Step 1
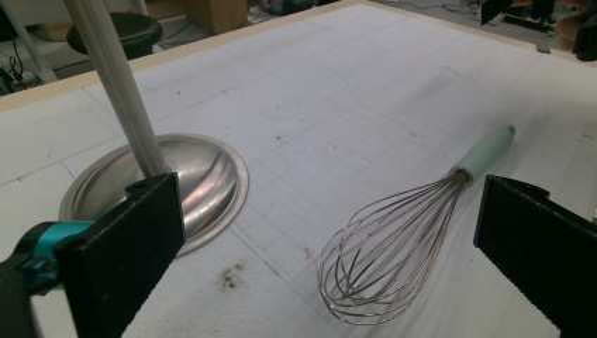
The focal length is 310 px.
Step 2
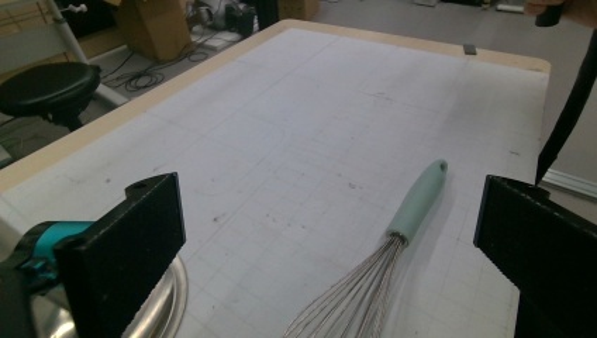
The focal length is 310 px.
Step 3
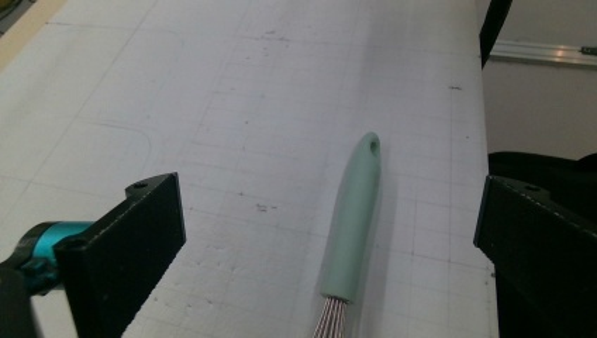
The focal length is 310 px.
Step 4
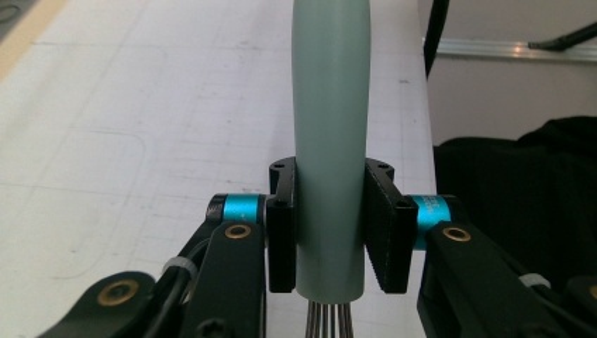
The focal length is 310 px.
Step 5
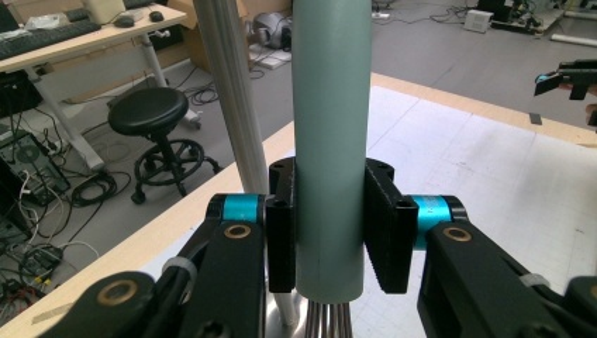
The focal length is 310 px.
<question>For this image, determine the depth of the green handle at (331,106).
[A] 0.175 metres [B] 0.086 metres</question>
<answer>B</answer>
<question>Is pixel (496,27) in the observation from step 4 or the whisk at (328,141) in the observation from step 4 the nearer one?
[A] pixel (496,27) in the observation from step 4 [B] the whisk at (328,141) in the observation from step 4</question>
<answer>B</answer>
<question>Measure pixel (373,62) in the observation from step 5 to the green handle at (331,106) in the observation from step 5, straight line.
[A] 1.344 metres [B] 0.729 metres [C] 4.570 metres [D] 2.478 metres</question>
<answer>D</answer>
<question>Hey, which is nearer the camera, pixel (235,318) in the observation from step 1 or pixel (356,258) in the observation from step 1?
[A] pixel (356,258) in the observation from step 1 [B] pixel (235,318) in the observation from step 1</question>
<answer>B</answer>
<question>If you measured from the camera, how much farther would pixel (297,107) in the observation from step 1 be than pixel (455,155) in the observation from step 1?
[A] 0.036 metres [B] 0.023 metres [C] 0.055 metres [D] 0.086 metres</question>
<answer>C</answer>
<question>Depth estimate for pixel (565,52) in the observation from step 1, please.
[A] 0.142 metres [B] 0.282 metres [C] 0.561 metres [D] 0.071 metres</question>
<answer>C</answer>
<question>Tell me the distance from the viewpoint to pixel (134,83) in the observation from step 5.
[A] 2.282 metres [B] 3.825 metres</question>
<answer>A</answer>
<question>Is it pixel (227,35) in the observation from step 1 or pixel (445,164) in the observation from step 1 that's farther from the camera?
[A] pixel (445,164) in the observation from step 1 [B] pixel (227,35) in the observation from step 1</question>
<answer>B</answer>
